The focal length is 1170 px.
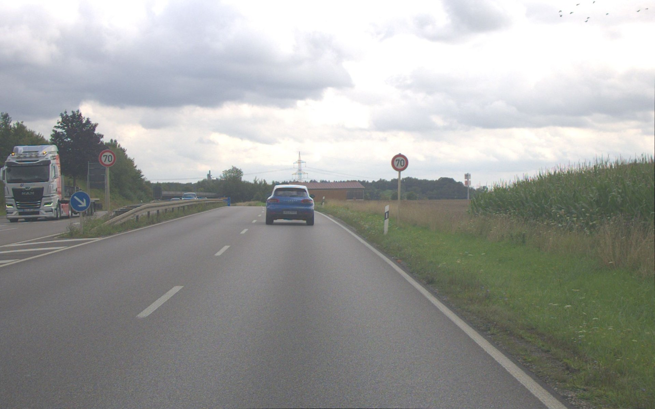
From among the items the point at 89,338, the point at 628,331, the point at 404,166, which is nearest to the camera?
the point at 89,338

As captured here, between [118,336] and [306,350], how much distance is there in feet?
7.02

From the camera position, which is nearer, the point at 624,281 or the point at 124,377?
the point at 124,377

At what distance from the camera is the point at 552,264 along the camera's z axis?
23084 mm

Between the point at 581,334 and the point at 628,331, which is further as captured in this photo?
the point at 628,331

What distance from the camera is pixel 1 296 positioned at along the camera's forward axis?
1601 centimetres

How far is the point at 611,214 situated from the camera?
25.6 meters

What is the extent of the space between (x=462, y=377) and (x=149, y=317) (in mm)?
4983

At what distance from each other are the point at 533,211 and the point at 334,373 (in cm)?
2514

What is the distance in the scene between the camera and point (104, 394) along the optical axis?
851cm

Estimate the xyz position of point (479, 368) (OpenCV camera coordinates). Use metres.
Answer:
(1.32, 1.43, 10.00)

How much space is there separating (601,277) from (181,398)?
12.7 m

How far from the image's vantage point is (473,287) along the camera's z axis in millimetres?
17583

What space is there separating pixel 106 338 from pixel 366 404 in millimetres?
4101

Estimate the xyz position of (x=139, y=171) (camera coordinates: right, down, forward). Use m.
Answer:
(-6.53, -1.02, 41.07)

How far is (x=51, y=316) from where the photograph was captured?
44.3ft

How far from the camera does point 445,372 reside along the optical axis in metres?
9.76

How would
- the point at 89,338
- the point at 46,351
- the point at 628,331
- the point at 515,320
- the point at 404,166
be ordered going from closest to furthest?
the point at 46,351 → the point at 89,338 → the point at 628,331 → the point at 515,320 → the point at 404,166

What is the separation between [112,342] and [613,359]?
188 inches

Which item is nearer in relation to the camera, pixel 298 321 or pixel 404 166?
pixel 298 321

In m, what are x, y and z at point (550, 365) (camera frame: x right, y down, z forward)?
(2.02, 1.47, 10.50)

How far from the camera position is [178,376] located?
9.42 m

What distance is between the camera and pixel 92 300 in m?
15.4
